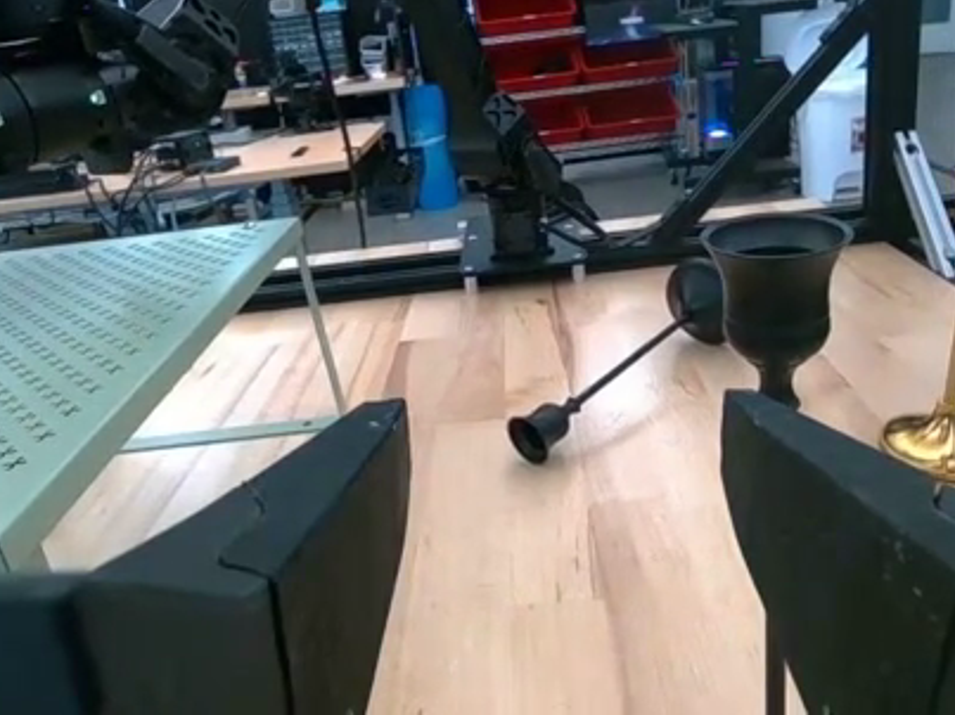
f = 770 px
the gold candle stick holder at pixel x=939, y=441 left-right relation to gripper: Right
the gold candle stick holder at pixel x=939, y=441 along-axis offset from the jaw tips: 10.5 inches
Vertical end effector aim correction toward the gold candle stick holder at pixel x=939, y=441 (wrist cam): Down
